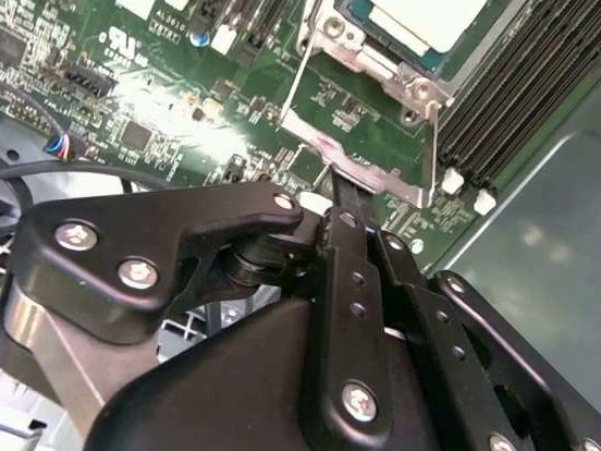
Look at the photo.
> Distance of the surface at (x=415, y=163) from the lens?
About 21 centimeters from the camera.
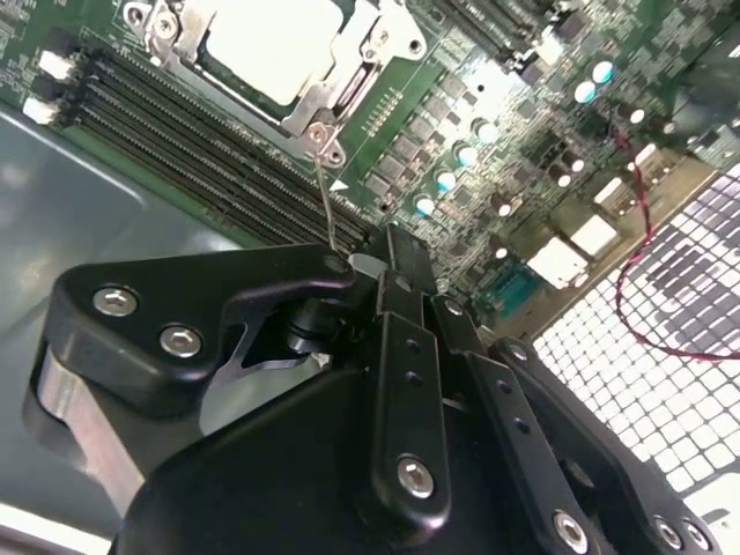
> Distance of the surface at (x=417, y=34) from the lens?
About 18 centimeters from the camera.
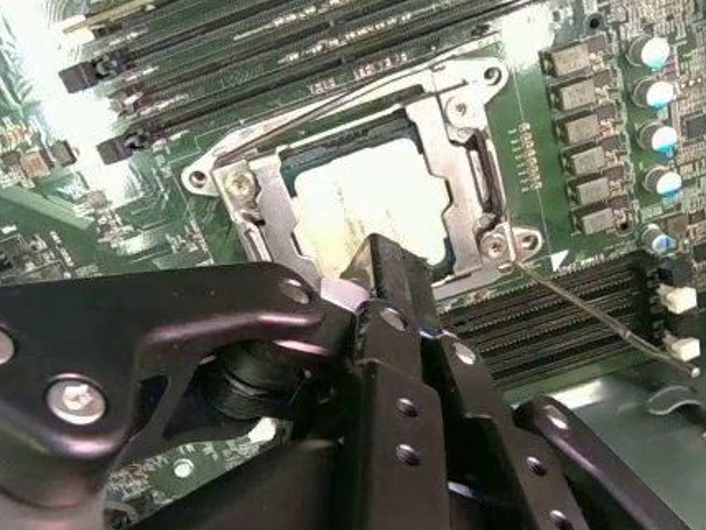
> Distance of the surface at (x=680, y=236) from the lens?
About 23 centimeters from the camera.
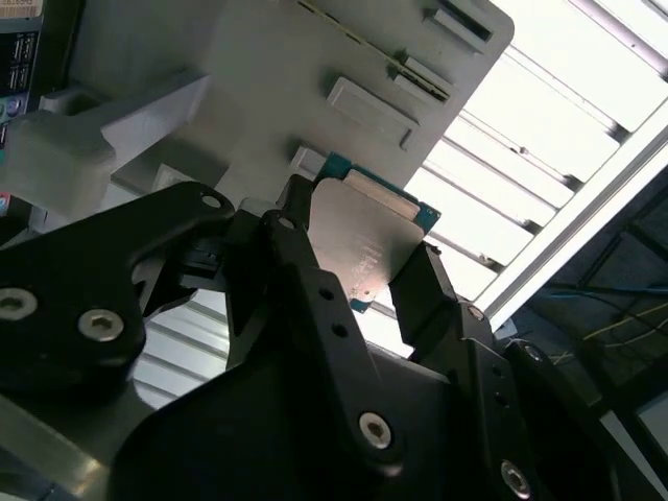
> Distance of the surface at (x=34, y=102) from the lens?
About 25 centimeters from the camera.
